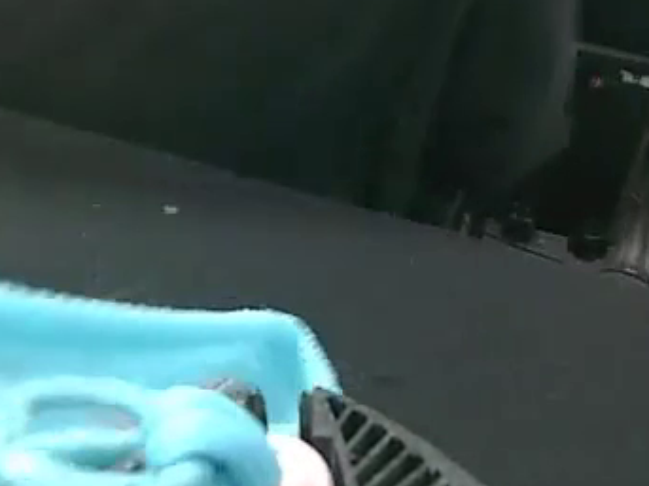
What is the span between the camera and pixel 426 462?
4.36 inches

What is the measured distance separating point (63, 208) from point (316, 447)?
341mm

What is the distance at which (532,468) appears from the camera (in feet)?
1.07

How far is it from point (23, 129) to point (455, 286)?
25.9 centimetres

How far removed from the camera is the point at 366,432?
12.0 cm

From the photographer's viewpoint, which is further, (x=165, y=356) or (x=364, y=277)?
(x=364, y=277)

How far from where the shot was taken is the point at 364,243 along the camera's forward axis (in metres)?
0.43

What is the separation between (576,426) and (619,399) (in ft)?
0.09

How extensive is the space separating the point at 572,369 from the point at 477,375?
43 mm

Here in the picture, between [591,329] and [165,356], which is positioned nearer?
[165,356]

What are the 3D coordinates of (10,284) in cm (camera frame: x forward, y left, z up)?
(38.7, 14.0, -1.9)

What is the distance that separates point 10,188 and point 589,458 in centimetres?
30.8

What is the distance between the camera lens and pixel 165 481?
101mm

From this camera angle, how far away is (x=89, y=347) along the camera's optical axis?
118 mm

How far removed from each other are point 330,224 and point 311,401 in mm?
312

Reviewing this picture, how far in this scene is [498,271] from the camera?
0.42m

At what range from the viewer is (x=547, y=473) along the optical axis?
32.7 cm

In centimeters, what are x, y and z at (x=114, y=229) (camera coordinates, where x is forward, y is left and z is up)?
(42.3, 10.3, 0.6)

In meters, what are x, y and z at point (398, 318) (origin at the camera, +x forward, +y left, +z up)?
(0.389, -0.034, -0.035)

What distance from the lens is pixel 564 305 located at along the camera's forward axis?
404 millimetres
